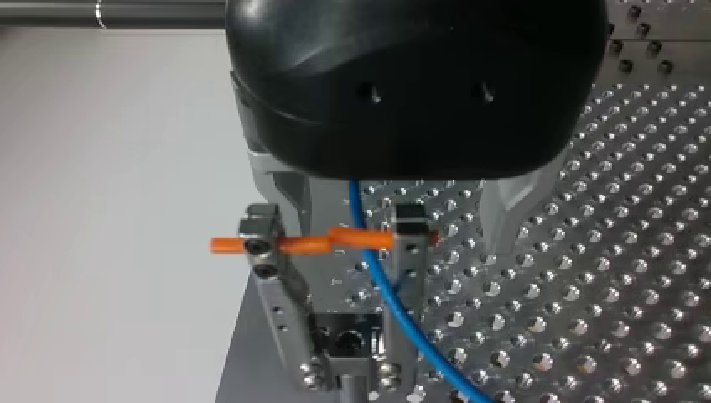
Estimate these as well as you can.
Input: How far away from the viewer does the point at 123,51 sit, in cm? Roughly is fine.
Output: Around 52 centimeters.
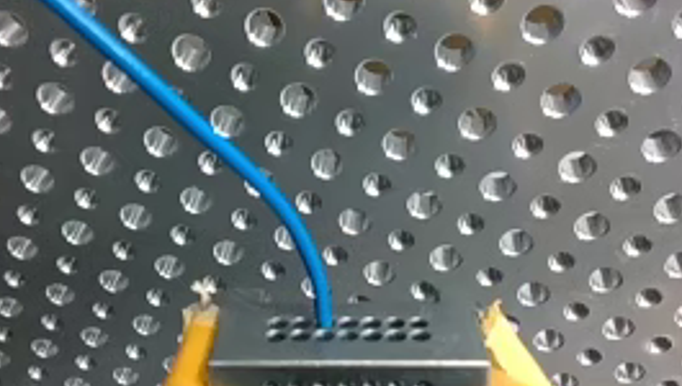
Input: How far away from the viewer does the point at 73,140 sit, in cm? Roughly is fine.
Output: Around 21 centimeters.
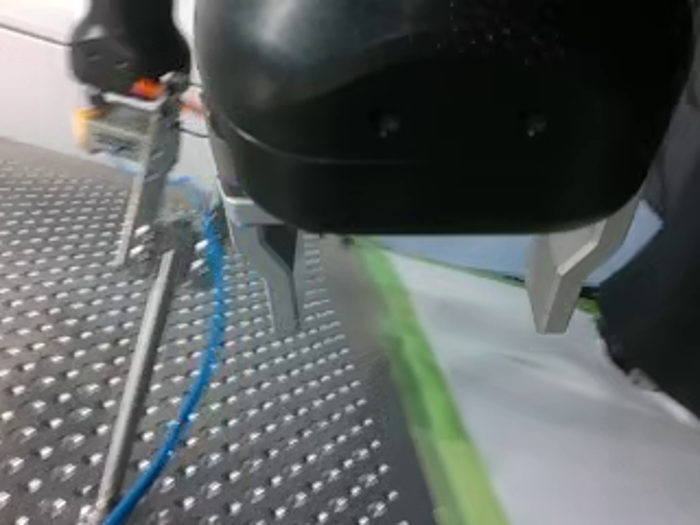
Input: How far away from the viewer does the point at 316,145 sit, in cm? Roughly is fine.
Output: Around 9 centimeters.
